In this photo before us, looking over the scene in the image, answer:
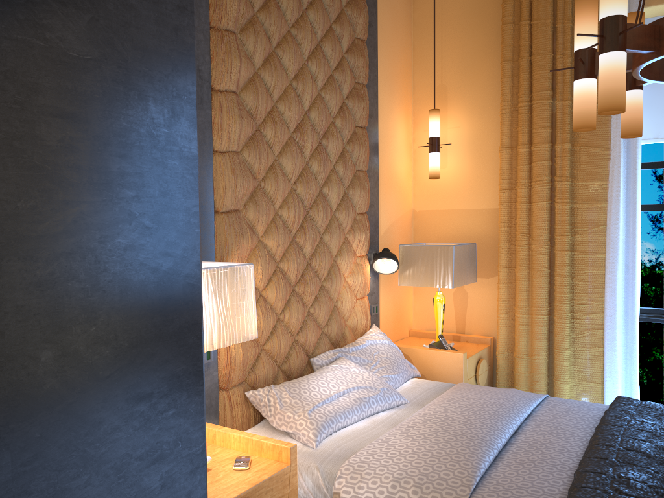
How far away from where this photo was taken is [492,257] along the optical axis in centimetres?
449

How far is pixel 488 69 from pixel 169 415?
4.10m

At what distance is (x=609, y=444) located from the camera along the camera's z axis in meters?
2.48

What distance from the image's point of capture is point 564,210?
13.1 feet

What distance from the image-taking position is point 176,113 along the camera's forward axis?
103 cm

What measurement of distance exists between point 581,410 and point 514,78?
93.5 inches

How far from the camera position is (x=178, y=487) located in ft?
3.45

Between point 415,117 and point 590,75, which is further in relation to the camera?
point 415,117

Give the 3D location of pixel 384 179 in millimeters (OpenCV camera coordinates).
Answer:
(404, -625, 4390)

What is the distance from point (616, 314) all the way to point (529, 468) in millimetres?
1919

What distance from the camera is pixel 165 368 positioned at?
102cm

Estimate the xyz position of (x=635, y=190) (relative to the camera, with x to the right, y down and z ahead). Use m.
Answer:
(2.03, -0.47, 3.85)

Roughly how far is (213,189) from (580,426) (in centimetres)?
215

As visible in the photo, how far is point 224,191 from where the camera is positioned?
2795mm

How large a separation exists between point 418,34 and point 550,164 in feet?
5.21

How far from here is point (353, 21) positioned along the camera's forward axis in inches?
149

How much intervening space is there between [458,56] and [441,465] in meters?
3.32

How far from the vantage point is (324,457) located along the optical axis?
8.51 feet

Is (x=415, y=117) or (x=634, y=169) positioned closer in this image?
(x=634, y=169)

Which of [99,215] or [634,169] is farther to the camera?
[634,169]

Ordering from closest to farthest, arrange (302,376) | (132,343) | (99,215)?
(99,215)
(132,343)
(302,376)

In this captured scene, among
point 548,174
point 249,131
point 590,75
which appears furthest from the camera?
point 548,174

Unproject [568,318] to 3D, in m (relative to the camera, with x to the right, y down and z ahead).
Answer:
(1.65, 0.40, 4.02)
